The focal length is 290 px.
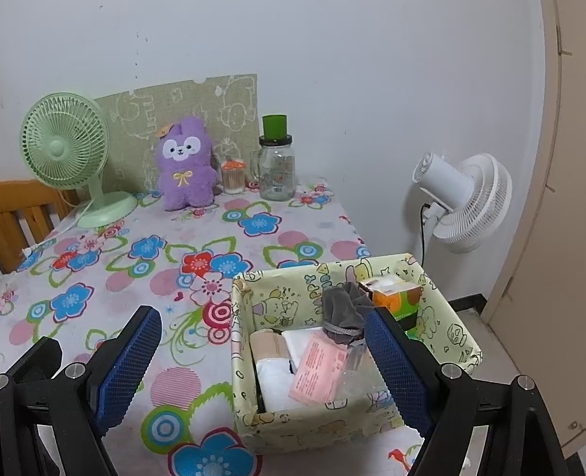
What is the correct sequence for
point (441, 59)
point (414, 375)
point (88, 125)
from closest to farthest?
point (414, 375)
point (88, 125)
point (441, 59)

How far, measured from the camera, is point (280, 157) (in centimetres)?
60.3

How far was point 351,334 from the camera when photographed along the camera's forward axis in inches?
10.65

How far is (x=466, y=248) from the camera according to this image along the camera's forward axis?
2.165 feet

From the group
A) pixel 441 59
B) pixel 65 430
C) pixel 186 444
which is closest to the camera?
pixel 65 430

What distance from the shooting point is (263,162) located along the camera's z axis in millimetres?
611

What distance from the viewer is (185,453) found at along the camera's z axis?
0.203 meters

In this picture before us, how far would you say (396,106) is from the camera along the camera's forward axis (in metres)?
0.712

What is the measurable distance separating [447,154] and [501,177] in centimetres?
25.8

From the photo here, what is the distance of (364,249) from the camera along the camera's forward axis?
49.2 centimetres

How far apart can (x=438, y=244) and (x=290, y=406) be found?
0.954m

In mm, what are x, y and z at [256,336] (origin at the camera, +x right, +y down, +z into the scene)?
(-33, 92, 261)

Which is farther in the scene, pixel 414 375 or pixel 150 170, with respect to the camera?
pixel 150 170

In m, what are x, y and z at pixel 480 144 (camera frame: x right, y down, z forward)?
(0.638, -0.304, 0.799)

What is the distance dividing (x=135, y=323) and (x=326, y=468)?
0.223m

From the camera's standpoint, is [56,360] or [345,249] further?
[345,249]

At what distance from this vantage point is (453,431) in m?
0.052

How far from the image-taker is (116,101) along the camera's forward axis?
587 mm

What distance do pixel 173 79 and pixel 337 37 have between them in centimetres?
42.1

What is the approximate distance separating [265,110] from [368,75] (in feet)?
0.941

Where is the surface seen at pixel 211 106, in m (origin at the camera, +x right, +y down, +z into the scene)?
(-0.195, -0.323, 0.647)

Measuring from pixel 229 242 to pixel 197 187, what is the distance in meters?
0.182

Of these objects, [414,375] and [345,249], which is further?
[345,249]
